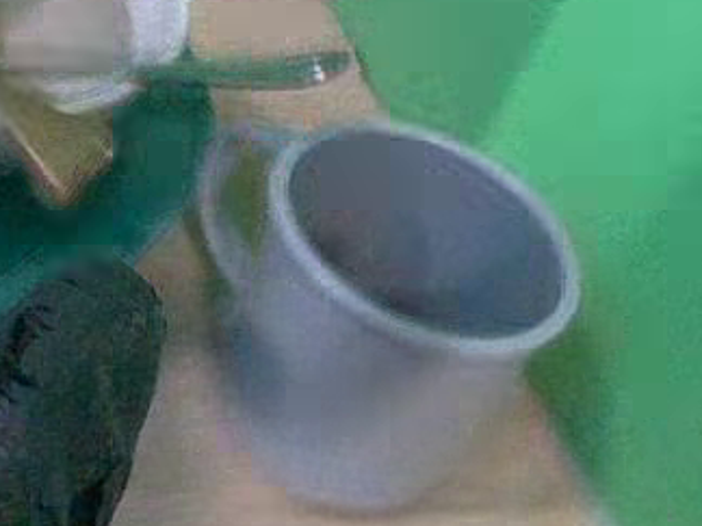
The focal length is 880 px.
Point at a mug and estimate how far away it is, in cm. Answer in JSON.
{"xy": [347, 416], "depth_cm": 20.8}
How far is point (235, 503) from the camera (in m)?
0.226
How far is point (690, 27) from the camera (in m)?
0.230
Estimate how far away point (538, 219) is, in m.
0.233
